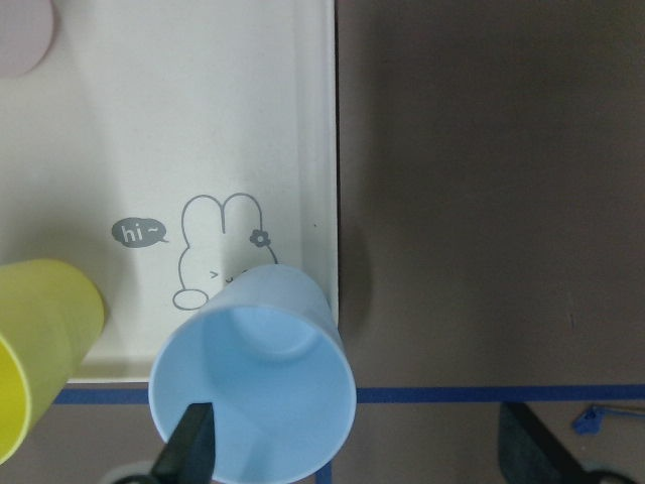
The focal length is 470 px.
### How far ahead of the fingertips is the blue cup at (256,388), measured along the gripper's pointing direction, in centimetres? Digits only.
7.1

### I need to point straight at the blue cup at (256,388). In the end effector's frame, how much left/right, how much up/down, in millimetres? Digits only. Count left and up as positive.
47, -23

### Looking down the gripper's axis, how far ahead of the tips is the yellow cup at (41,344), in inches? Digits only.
1.1

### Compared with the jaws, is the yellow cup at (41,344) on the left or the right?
left

